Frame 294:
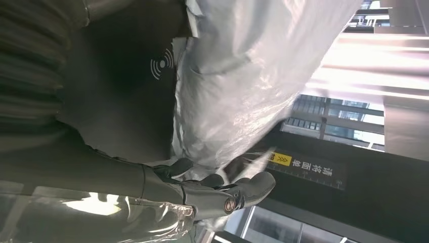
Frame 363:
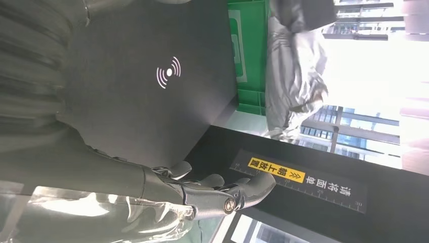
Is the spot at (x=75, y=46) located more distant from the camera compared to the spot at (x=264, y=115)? no
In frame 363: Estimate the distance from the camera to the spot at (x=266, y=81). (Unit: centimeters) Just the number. 49.4
